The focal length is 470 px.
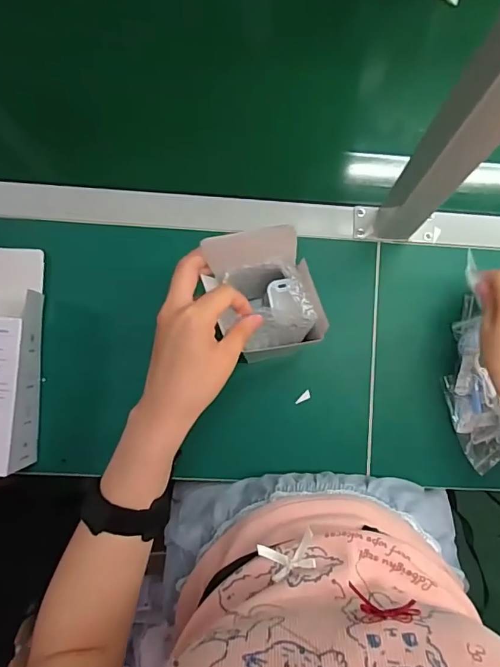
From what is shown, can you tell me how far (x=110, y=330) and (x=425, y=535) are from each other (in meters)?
0.431

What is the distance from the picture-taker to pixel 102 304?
600 mm

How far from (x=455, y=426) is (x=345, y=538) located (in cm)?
26.8

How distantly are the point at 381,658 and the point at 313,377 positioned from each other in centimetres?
35.6

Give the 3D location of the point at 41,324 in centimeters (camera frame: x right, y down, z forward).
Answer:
(-23.7, -0.6, 57.7)

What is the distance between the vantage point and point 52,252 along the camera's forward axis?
580 mm

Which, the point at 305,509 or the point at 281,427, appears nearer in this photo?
the point at 305,509

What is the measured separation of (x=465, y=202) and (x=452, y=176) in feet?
0.653

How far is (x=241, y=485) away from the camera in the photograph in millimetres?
510

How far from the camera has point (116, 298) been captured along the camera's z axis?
23.76 inches

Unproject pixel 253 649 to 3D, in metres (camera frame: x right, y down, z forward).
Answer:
(0.003, 0.168, 0.237)

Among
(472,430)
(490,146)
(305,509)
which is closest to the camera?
(490,146)

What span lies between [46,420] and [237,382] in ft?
0.746

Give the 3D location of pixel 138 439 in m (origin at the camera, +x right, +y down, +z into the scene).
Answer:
(-0.079, 0.079, 0.347)

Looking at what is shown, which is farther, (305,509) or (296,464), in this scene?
(296,464)

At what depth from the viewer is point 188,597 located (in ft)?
1.303

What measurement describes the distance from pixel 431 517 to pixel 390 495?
0.047 m

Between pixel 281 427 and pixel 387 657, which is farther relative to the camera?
pixel 281 427

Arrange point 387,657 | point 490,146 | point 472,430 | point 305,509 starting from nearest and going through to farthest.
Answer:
1. point 387,657
2. point 490,146
3. point 305,509
4. point 472,430

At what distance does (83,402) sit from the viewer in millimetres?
592

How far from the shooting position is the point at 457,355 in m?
0.538

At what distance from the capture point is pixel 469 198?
0.560 meters

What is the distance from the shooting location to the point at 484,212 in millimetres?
562
